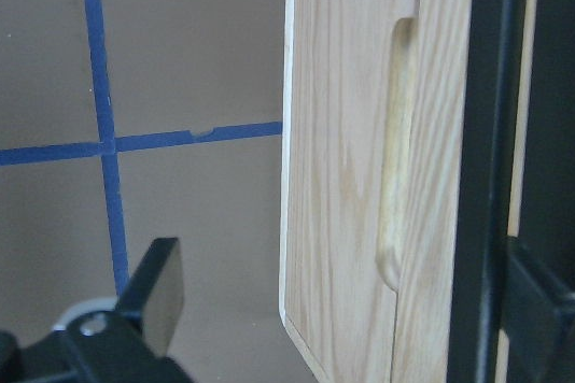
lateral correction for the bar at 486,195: 39 millimetres right.
